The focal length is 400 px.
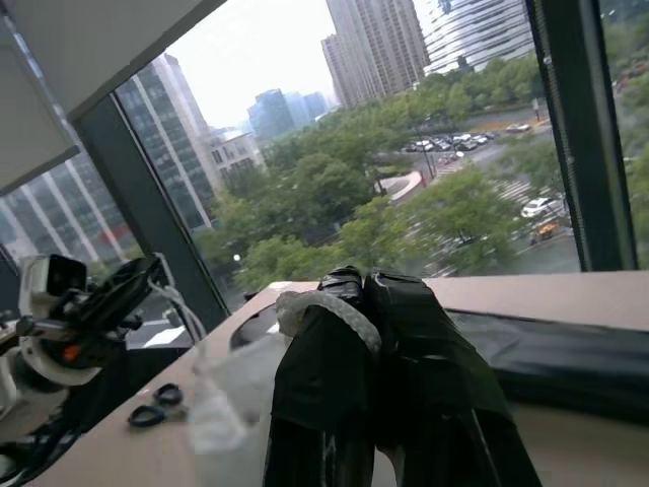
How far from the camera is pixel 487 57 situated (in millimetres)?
786

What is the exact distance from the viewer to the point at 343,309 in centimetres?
7.0

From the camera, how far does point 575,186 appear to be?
75.2 centimetres

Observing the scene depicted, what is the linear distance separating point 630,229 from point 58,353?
93.1 centimetres

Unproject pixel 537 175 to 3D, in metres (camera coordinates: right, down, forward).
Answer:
(0.461, -0.146, 0.836)

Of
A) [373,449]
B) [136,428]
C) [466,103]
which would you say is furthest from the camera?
[466,103]

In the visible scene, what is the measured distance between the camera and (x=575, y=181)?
76.3 centimetres

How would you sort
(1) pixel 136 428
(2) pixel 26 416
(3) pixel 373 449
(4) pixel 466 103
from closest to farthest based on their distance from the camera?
1. (3) pixel 373 449
2. (2) pixel 26 416
3. (1) pixel 136 428
4. (4) pixel 466 103

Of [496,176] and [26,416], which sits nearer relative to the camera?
[26,416]

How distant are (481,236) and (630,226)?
0.292 meters

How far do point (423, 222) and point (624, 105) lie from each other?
46.9cm

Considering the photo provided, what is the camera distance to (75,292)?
31.5 cm

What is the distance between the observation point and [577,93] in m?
0.697

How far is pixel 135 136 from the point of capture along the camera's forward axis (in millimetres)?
1469

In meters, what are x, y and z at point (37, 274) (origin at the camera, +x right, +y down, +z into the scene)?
(-0.221, 0.024, 0.310)

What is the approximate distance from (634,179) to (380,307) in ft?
2.888

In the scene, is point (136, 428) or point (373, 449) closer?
point (373, 449)

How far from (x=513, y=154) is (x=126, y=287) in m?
0.811

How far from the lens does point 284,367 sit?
0.062m

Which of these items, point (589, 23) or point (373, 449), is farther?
point (589, 23)

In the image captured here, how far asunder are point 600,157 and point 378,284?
32.66 inches

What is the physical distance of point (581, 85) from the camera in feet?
2.257

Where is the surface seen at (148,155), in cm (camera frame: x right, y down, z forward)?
(-63.9, -33.2, 148.8)
